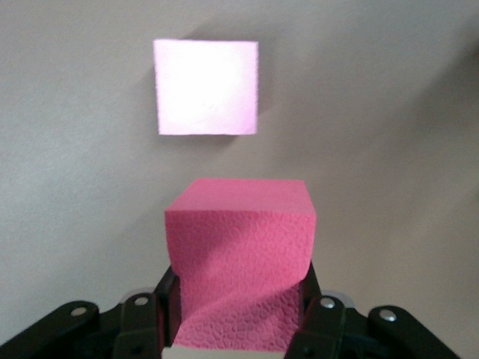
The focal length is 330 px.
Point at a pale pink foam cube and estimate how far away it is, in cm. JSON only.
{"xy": [207, 87], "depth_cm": 20.9}
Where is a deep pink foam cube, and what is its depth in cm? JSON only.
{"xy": [239, 258], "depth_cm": 12.7}
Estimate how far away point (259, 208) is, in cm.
12.7
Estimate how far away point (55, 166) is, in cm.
26.7
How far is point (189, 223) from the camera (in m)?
0.125
